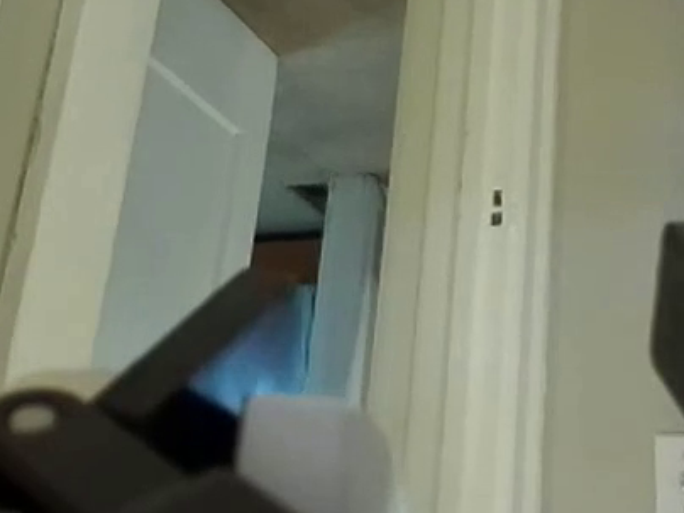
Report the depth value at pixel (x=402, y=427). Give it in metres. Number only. 1.580
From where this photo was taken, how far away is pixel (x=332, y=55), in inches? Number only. 121.4
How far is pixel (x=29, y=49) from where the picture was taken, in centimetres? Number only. 74.8
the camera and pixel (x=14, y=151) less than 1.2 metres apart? yes
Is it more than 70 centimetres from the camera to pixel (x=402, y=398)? yes
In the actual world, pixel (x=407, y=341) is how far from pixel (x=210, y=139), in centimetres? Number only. 131.8
